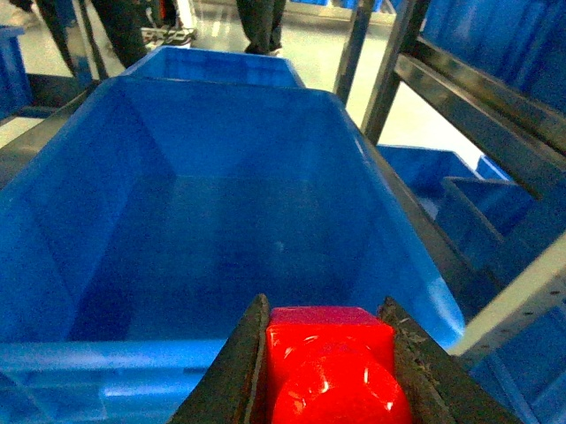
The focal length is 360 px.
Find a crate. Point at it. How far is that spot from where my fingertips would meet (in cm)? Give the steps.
Where the fingertips would meet: at (319, 301), depth ≈ 10.1 cm
Crate: at (165, 62), depth ≈ 88.3 cm
Ahead = object depth − fingertip depth = 88.3 − 10.1 = 78.2 cm
Right of the fingertips ≈ -31.2 cm
Down from the fingertips ≈ -42.1 cm
Total distance = √(ahead² + right² + down²) = √(78.2² + (-31.2)² + (-42.1)²) = 94.1 cm
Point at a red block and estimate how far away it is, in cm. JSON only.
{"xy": [331, 367], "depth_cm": 7.0}
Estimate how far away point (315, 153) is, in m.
0.592
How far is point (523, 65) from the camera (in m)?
0.569
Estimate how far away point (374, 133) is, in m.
1.029
